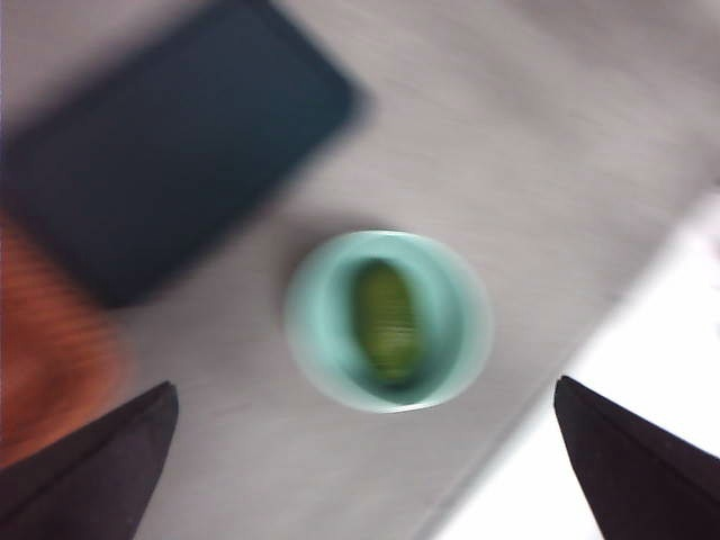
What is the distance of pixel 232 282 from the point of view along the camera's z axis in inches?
15.24

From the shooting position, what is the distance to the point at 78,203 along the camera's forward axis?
1.251 feet

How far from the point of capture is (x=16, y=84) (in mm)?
399

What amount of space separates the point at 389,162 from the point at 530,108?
14.1 cm

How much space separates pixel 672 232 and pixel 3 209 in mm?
534

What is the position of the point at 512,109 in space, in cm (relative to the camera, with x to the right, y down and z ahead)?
(12.8, -14.3, 45.5)

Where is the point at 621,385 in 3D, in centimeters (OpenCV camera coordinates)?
(20.0, 9.1, 40.7)

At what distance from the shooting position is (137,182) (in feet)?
1.283

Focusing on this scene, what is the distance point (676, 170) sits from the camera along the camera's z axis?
1.515ft

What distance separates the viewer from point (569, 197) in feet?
1.449

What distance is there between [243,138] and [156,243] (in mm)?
107

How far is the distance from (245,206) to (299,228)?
45 millimetres

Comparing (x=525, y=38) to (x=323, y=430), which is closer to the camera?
(x=323, y=430)

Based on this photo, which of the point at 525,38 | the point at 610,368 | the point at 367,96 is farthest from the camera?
the point at 525,38

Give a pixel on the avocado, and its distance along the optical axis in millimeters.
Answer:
(385, 321), 351 millimeters

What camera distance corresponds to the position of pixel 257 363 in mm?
376

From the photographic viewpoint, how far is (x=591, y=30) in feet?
1.592
